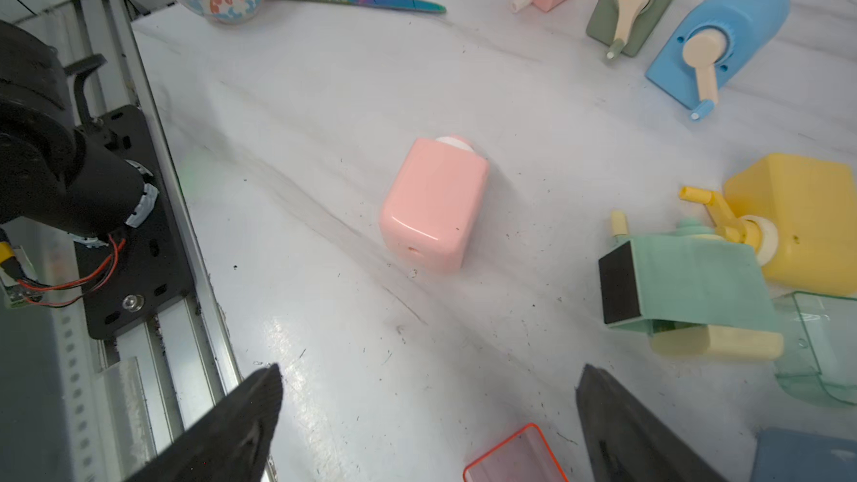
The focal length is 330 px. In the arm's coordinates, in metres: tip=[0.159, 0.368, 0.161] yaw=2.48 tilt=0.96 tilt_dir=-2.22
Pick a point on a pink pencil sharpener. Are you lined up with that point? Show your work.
Pink pencil sharpener: pixel (432, 201)
Where the gripper would land if lowered vertically: (436, 389)
Offset right in the picture ≈ -0.002 m
Offset up in the picture ≈ 0.095 m
Picture right, in the arm's axes = (cos(yaw), sin(yaw)) = (cos(2.48), sin(2.48)) = (-0.789, 0.614)
Picture up, in the arm's axes = (-sin(yaw), cos(yaw)) = (-0.614, -0.789)
Move = offset right · picture right + offset up · picture up = -0.002 · (-0.789, 0.614) + 0.095 · (-0.614, -0.789) = (-0.057, -0.076) m
New position = tip + move = (0.159, 0.368) + (-0.057, -0.076) = (0.102, 0.292) m
Distance to move = √((-0.057)² + (-0.076)²) = 0.095 m
Lined up (within 0.02 m)? 0.095 ≥ 0.02, so no
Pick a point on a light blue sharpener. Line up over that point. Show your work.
Light blue sharpener: pixel (722, 32)
Where the gripper would land if lowered vertically: (436, 389)
Offset right in the picture ≈ 0.223 m
Offset up in the picture ≈ 0.229 m
Picture right, in the arm's axes = (cos(yaw), sin(yaw)) = (cos(2.48), sin(2.48)) = (-0.789, 0.614)
Picture up, in the arm's axes = (-sin(yaw), cos(yaw)) = (-0.614, -0.789)
Move = offset right · picture right + offset up · picture up = 0.223 · (-0.789, 0.614) + 0.229 · (-0.614, -0.789) = (-0.317, -0.044) m
New position = tip + move = (0.159, 0.368) + (-0.317, -0.044) = (-0.158, 0.324) m
Distance to move = √((-0.317)² + (-0.044)²) = 0.320 m
Lined up before moving (within 0.02 m)? 0.320 ≥ 0.02, so no
